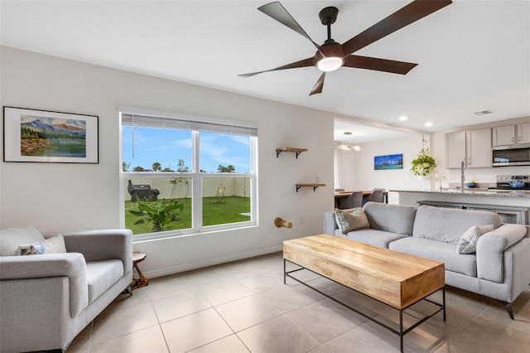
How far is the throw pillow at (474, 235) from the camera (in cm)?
231.9
